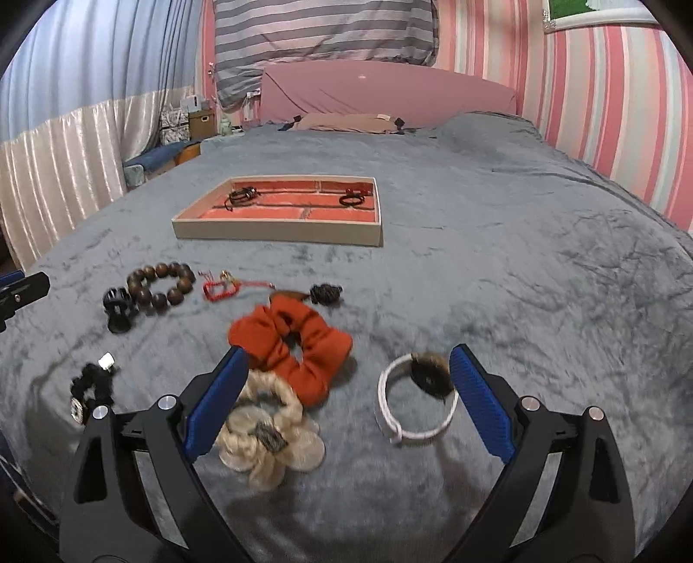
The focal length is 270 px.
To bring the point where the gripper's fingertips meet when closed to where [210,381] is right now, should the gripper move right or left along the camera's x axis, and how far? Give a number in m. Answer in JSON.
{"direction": "left", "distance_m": 0.049}

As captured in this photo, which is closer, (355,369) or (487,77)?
(355,369)

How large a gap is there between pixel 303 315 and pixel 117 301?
0.689 ft

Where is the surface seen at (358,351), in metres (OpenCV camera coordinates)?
(0.010, 0.067, 0.228)

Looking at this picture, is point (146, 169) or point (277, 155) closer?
point (277, 155)

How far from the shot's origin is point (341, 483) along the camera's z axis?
0.135 m

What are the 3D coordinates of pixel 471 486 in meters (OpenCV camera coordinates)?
(0.087, 0.146, 0.126)

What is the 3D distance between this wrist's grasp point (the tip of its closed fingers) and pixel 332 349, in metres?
0.064

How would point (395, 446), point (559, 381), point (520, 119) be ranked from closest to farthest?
point (395, 446)
point (559, 381)
point (520, 119)

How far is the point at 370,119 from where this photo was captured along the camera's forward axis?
160.2cm

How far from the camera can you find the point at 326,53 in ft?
4.909

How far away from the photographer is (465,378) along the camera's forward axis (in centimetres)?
9.4

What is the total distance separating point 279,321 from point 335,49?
213.1cm

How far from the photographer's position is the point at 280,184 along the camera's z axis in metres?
0.551

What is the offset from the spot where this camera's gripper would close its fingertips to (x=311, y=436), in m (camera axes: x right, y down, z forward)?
(-0.024, 0.070, 0.024)

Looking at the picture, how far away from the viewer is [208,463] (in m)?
0.129

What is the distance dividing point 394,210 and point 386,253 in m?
0.158

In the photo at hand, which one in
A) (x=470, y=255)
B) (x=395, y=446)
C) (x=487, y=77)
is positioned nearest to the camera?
(x=395, y=446)

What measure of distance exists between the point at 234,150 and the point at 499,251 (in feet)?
3.510

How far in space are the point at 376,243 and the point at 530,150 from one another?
0.860m

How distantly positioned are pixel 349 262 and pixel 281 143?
3.133 ft

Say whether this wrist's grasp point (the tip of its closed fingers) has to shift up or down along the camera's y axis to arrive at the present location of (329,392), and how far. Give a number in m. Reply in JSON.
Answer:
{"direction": "down", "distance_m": 0.055}

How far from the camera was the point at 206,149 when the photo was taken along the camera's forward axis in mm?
1725

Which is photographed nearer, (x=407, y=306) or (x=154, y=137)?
(x=407, y=306)

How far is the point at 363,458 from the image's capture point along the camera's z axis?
15.1cm

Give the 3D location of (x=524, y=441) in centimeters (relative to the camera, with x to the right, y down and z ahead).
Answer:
(4.8, 4.4, 4.9)

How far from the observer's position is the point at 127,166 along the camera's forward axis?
1.261 m
